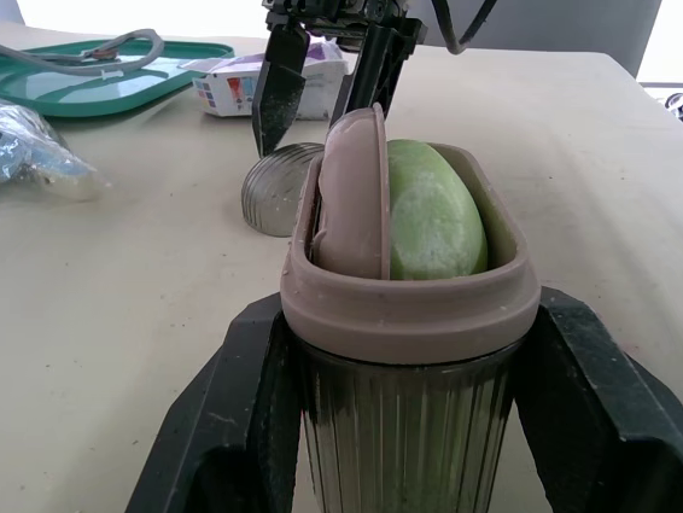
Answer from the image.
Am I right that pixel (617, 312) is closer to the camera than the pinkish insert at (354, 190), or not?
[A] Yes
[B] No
B

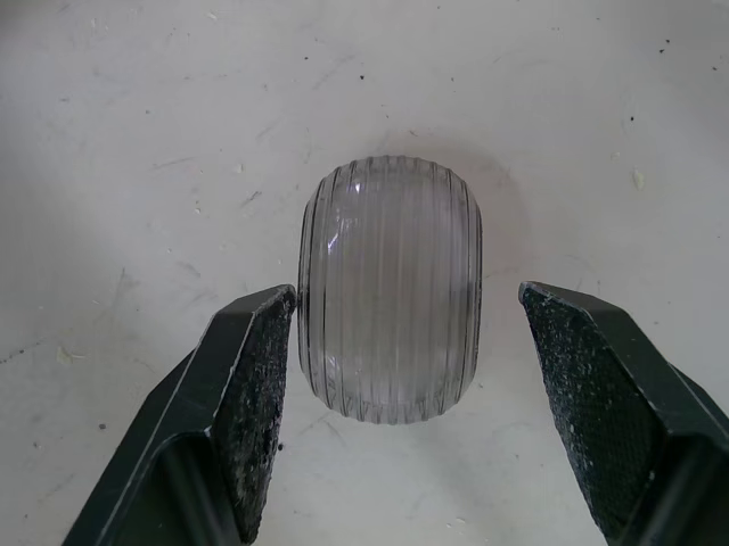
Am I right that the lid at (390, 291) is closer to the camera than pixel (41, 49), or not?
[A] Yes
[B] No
A

